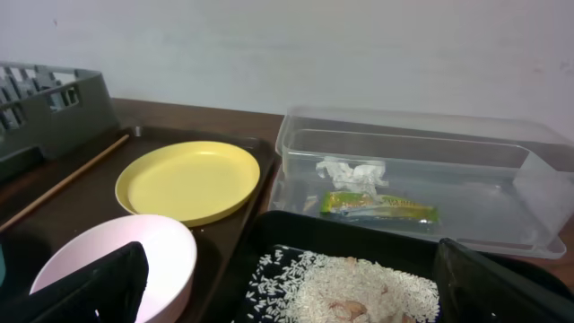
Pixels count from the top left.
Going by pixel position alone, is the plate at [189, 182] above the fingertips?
yes

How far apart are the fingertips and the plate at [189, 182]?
about 33.4 centimeters

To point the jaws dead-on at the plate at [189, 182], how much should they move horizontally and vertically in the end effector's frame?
13.3 centimeters left and 12.4 centimeters down

